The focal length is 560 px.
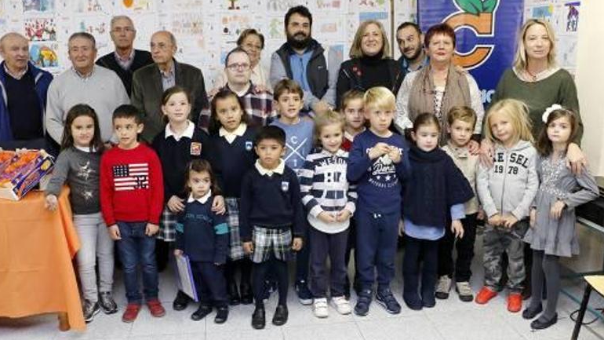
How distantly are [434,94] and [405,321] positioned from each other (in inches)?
47.7

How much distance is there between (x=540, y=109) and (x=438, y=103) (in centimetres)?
51

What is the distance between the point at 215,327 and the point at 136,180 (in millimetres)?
834

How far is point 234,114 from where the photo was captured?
2.80 meters

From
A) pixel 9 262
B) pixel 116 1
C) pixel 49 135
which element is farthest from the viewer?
pixel 116 1

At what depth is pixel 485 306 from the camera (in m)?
3.01

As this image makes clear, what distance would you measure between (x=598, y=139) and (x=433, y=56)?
38.7 inches

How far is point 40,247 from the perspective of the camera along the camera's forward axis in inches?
104

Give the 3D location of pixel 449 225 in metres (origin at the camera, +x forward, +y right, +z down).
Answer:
(3.01, 0.79, 0.30)

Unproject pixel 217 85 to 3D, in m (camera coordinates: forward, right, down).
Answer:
(3.33, -0.50, -0.50)

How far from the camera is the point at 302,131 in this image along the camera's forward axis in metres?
2.92

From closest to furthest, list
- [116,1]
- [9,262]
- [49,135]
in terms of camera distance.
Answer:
[9,262]
[49,135]
[116,1]

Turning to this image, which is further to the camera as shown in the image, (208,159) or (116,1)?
(116,1)

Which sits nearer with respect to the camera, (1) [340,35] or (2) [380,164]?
(2) [380,164]

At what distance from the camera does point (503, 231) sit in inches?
117

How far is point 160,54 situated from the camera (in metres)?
3.25

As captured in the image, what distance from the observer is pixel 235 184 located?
2.91 meters

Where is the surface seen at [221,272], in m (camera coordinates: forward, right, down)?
(2.89, -0.41, 0.53)

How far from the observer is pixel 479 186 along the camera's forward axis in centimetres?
292

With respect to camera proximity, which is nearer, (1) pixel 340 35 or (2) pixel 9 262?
(2) pixel 9 262

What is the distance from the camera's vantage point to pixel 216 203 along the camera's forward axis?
9.03 feet

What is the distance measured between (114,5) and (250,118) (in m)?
1.66

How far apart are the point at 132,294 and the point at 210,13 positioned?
2.11m
